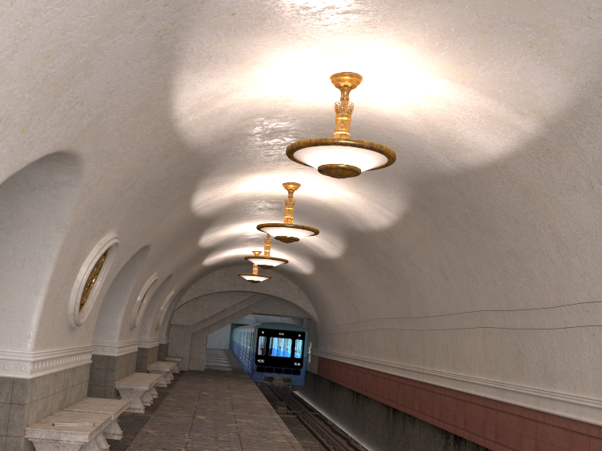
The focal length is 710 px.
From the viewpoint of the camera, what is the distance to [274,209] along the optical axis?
13.7 metres

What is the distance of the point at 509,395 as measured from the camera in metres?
9.26

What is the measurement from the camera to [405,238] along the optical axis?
1157 cm

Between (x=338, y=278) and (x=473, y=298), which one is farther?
(x=338, y=278)

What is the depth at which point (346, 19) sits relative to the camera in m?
5.47

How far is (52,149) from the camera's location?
4.95 meters

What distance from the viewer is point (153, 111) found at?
6.03 m

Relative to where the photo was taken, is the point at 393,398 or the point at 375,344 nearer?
the point at 393,398

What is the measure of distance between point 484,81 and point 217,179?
4914 millimetres

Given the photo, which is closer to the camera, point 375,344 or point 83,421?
point 83,421

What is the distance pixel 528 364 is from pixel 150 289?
8.38 meters

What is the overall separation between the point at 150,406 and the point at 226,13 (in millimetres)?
10327

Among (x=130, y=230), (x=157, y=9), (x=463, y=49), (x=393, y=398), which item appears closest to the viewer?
(x=157, y=9)

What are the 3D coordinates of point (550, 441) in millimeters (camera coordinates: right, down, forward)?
(2806, 2434, 8094)

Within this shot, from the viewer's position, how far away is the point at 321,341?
84.1ft

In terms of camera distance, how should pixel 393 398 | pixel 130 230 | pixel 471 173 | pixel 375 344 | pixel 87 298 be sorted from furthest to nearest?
pixel 375 344, pixel 393 398, pixel 130 230, pixel 87 298, pixel 471 173

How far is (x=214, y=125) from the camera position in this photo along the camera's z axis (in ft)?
24.4

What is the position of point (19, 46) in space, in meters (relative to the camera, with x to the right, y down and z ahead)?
(-1.44, -0.92, 3.60)

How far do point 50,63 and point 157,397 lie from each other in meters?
12.4

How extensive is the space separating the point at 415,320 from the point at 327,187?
3.65 meters

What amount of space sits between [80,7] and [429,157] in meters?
5.22

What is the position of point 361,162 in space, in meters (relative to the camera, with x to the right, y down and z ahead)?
(0.53, -0.56, 6.37)

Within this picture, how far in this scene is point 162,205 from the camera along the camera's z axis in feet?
31.8
